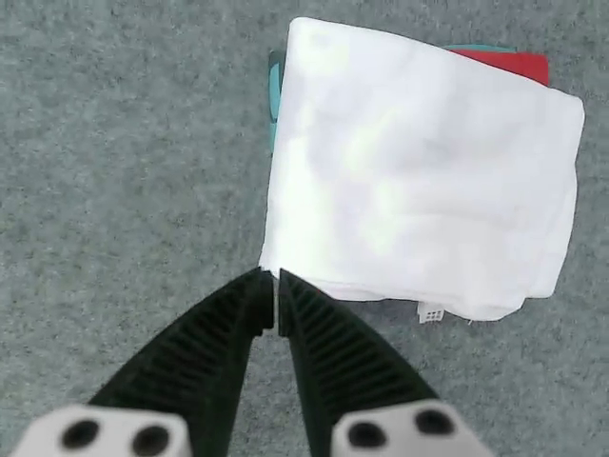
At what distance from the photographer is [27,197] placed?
9.77 inches

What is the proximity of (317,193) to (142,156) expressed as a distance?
11.0 cm

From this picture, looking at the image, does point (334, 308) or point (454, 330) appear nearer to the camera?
point (334, 308)

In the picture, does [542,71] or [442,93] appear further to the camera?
[542,71]

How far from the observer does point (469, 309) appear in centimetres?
24.3

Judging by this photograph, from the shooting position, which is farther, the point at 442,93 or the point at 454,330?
the point at 454,330

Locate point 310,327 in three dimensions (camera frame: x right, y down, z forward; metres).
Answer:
(0.003, 0.026, 0.107)

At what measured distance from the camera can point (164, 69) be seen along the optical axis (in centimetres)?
25.3

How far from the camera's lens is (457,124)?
0.23 meters

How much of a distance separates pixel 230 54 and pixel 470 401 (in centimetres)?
28.9

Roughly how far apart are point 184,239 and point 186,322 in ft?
0.55

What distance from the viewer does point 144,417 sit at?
0.248 ft

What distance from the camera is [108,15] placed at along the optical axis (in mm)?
244

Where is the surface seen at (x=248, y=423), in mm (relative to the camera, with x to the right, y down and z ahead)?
(-34, 133, 289)

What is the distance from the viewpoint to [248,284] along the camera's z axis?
123 millimetres

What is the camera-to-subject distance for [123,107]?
0.25 metres

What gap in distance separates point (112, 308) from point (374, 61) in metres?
0.21
